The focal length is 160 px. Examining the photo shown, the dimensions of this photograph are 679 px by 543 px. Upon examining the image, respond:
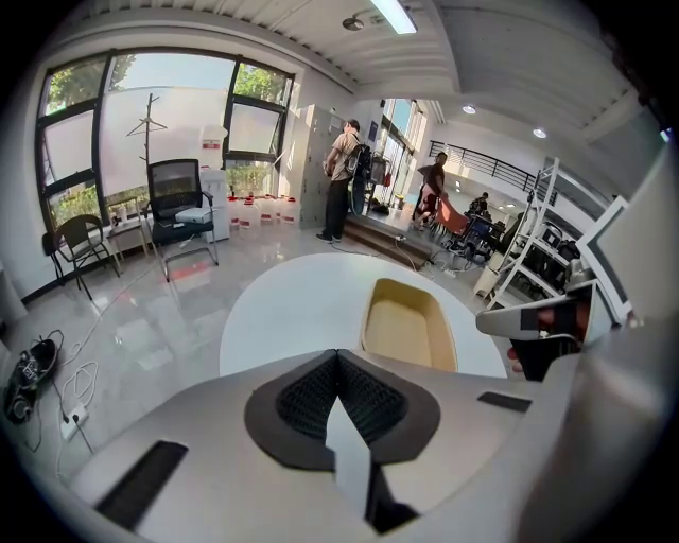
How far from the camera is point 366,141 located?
113.93 inches

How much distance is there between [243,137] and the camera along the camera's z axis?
1643mm

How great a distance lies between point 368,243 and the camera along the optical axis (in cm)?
231.8

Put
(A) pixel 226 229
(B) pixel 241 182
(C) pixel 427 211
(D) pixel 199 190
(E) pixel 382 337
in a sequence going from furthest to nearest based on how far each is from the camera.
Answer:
1. (C) pixel 427 211
2. (B) pixel 241 182
3. (A) pixel 226 229
4. (D) pixel 199 190
5. (E) pixel 382 337

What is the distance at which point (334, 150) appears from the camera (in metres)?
1.501

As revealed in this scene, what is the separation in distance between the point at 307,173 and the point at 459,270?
2.635m

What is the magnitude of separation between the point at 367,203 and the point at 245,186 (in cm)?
271.7

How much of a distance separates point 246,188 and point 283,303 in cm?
267.5

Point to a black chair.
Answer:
(178, 207)

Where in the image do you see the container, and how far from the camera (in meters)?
[408, 328], 0.225 meters

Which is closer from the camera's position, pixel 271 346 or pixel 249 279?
pixel 271 346

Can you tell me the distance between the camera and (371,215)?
121.42 inches

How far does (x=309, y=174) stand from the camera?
199.1cm

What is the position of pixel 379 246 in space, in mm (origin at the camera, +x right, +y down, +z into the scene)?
(657, -399, 2219)

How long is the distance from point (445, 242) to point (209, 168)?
3.297 metres

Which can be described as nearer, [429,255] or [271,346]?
[271,346]

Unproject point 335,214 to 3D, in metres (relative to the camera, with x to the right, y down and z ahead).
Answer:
(0.029, -0.751, 1.931)

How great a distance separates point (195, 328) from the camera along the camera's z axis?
0.776 m

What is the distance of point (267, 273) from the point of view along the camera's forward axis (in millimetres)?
294
